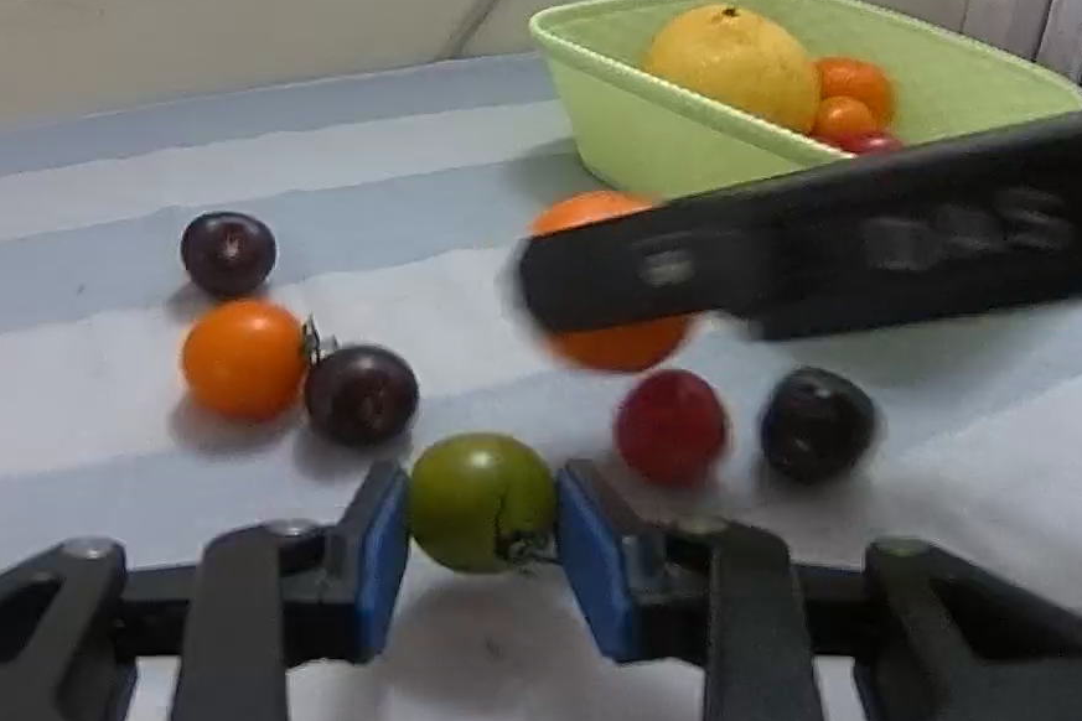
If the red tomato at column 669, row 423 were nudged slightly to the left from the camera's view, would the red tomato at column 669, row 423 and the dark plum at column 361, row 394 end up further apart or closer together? closer together
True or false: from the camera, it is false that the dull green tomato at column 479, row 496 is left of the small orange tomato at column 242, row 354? true
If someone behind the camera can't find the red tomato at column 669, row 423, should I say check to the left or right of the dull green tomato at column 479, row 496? right
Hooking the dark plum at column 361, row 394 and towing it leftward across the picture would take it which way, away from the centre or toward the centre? away from the centre
